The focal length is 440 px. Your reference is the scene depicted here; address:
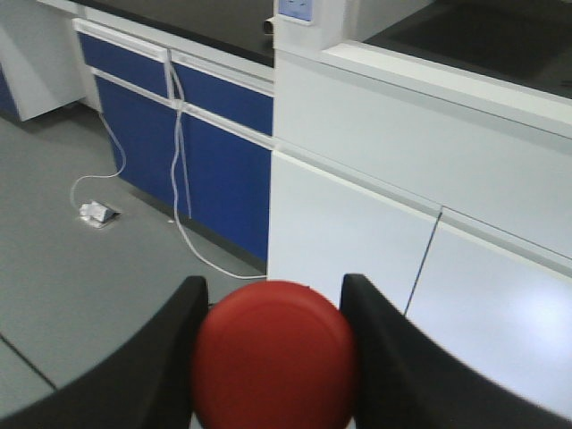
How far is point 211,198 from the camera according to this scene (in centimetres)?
137.9

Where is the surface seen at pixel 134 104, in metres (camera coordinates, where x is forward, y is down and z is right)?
(1.387, -0.283, -0.441)

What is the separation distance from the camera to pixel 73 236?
1.61m

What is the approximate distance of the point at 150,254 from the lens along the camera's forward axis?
1.56 metres

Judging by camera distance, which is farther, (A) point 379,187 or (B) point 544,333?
(A) point 379,187

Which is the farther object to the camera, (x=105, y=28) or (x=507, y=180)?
(x=105, y=28)

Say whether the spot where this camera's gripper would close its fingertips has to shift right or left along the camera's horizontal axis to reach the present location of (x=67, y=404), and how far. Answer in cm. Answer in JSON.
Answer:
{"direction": "left", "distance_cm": 2.5}

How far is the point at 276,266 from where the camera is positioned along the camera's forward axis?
1.06 meters

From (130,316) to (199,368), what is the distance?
1.37 meters

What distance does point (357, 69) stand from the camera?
2.371ft

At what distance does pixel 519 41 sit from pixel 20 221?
5.380 ft

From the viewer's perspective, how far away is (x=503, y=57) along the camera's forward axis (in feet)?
2.64

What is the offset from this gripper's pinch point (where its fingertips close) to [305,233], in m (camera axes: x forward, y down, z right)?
(0.807, 0.053, 0.062)

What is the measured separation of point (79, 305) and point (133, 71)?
73.6 centimetres

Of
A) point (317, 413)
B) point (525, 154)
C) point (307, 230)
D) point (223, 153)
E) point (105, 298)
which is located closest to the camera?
point (317, 413)

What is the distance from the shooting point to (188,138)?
4.238 feet

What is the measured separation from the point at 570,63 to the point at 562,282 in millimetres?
400

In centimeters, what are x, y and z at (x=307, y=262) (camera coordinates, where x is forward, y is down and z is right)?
(97.9, 15.1, 7.0)

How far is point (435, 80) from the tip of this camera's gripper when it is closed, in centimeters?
62.3

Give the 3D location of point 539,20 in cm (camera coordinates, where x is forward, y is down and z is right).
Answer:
(99.2, -39.0, 58.9)

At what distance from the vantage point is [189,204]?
1.48 metres

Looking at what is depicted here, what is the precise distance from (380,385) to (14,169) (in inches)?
82.33

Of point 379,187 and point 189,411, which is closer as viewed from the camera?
point 189,411

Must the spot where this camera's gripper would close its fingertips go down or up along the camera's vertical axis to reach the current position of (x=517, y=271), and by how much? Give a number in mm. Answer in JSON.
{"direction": "down", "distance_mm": 99}

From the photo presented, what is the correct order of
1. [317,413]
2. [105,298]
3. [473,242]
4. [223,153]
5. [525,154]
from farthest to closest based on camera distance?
[105,298] > [223,153] > [473,242] > [525,154] > [317,413]

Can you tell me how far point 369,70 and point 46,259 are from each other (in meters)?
1.30

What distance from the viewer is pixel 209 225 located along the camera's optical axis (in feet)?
4.79
